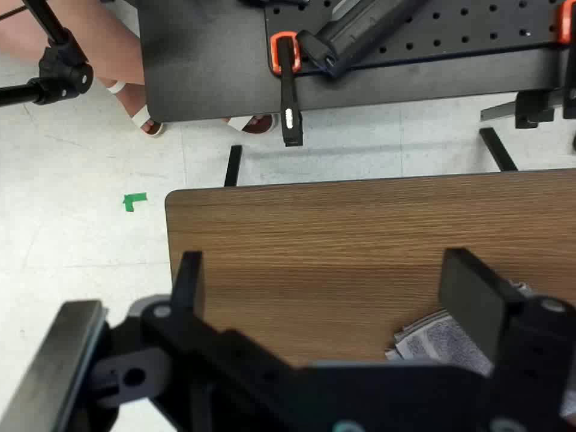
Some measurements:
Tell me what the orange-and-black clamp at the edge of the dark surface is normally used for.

It is normally used to hold things firmly together or in place.

Report the point-to-point distance between the towel located at (446, 340) and the spot located at (208, 65). Give it in centimeters.

45.1

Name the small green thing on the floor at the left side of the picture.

a piece of green tape

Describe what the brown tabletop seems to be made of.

It seems to be made of wood or a wood-look laminate.

